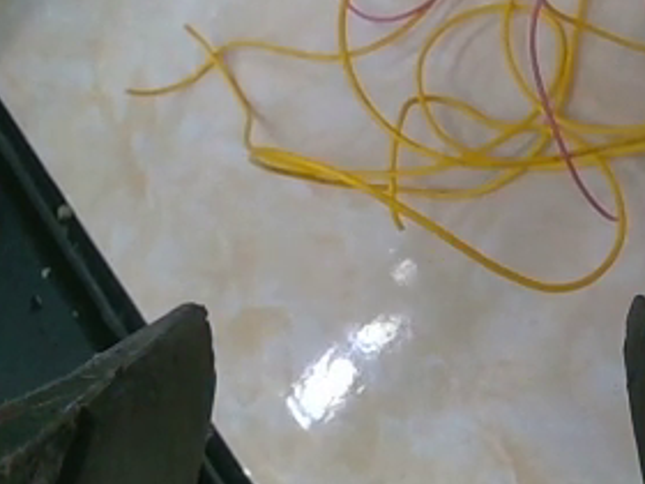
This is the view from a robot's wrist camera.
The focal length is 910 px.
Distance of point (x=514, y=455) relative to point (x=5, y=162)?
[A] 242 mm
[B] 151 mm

[A]

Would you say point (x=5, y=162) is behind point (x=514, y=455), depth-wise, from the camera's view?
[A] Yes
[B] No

[A]

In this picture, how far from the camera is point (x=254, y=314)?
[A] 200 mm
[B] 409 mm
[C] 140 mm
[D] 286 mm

[D]

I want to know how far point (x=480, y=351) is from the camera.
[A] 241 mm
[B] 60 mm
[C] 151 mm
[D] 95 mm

[A]

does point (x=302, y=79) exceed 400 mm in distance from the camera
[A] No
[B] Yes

[A]

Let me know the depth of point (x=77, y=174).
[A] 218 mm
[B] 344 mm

[B]

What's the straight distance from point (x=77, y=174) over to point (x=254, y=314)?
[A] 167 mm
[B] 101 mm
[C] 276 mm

[B]

